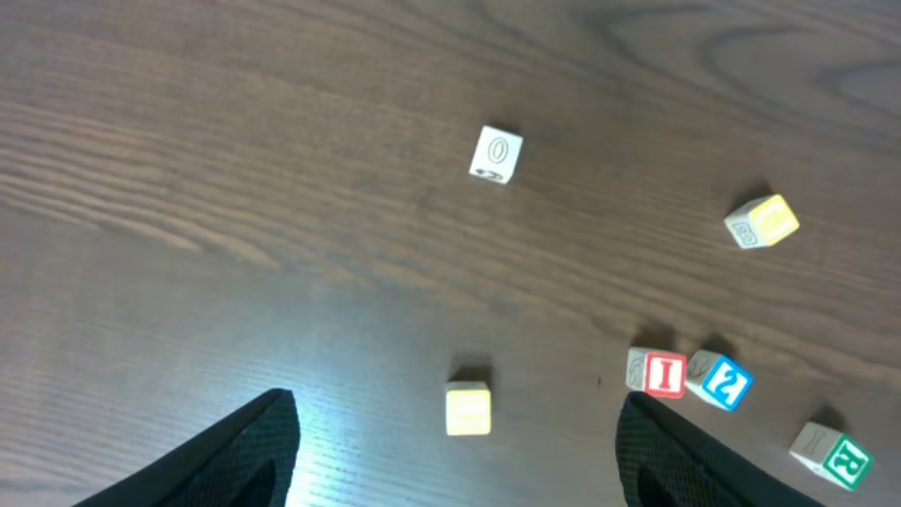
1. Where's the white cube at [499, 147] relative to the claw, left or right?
Right.
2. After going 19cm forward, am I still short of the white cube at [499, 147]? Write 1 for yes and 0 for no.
1
